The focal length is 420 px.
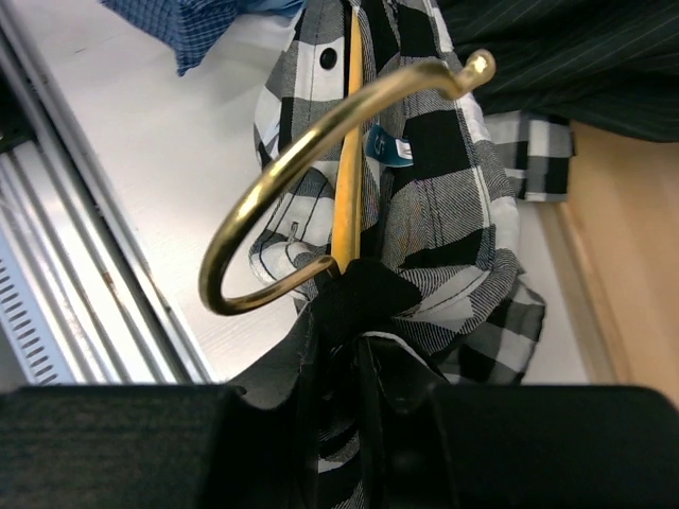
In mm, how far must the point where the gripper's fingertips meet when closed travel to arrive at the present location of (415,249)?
50

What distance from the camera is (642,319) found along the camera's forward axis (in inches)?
18.00

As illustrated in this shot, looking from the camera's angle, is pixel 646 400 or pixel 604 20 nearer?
pixel 646 400

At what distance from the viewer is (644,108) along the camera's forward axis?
380 millimetres

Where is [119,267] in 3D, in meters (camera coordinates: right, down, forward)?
(-0.246, 0.010, 0.452)

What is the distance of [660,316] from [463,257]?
1.403 feet

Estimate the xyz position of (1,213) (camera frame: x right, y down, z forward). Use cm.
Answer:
(-38.0, -5.0, 45.6)

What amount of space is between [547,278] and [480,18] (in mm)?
283

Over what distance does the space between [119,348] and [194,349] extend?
0.077 m

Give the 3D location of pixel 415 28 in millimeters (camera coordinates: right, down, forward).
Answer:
(39, -127, 227)

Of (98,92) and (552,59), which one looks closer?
(552,59)

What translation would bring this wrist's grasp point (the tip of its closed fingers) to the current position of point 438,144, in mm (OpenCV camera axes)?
(46, -73, 46)

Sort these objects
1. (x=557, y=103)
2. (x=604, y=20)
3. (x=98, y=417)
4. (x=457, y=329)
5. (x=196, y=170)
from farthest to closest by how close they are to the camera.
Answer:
(x=196, y=170) → (x=557, y=103) → (x=604, y=20) → (x=457, y=329) → (x=98, y=417)

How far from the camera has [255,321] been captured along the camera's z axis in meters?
0.445

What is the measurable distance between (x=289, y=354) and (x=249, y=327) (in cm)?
36.3

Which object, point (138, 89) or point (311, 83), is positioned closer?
point (311, 83)

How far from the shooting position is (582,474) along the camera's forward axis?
0.097 ft

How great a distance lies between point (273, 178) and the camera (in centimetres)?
8.5

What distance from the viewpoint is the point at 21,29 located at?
504 mm

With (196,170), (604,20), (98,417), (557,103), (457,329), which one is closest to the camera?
(98,417)

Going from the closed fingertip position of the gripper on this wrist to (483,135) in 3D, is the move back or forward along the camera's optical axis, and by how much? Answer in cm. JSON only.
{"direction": "forward", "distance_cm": 4.5}

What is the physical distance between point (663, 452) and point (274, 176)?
0.241 ft

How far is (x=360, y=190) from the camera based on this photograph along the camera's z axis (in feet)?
0.528

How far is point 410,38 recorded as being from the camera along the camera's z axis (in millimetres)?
227

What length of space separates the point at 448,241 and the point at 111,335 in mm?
397

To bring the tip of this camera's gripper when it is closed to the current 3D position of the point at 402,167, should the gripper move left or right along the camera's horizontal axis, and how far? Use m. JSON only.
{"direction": "right", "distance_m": 0.028}

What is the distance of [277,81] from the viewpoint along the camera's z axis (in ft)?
0.892
